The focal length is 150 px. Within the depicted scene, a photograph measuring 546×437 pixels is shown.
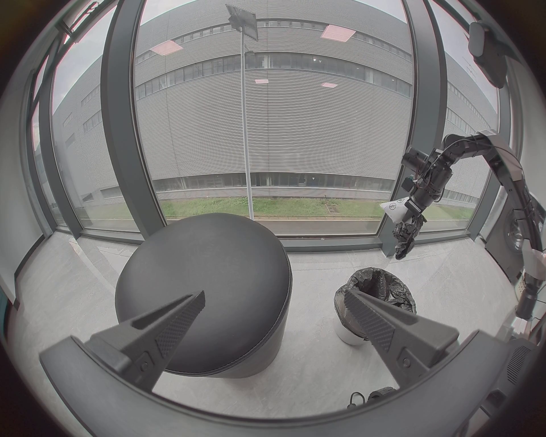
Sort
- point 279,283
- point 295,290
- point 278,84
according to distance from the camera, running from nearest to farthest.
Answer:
point 279,283 → point 278,84 → point 295,290

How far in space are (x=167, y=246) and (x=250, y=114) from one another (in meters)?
0.56

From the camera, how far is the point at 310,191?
698 mm

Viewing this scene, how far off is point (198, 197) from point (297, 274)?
24.94 inches

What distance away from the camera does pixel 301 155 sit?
0.60 meters

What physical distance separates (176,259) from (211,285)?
3.11 inches

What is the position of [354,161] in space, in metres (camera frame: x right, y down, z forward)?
(0.378, -0.271, 0.605)

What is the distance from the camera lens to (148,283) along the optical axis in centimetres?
16.3

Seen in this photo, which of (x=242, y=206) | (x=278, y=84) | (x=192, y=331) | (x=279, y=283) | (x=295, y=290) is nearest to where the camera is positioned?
(x=192, y=331)

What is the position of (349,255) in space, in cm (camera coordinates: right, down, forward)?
(43.0, 20.2, 76.8)

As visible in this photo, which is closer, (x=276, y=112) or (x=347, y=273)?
(x=276, y=112)

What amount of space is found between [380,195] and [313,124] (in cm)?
52.6

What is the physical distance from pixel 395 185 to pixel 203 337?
3.104 feet

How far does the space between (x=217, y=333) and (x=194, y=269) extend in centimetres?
9.6

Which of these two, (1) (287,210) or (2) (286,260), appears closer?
(2) (286,260)

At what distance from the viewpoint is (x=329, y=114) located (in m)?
0.50

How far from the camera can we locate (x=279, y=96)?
18.44 inches

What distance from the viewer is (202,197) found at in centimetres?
71.8

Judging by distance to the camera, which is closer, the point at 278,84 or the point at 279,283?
the point at 279,283

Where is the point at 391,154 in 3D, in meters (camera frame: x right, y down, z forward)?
(0.582, -0.322, 0.566)

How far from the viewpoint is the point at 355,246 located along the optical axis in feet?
2.56

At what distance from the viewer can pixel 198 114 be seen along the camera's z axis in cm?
49.5

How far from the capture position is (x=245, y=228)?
262 mm
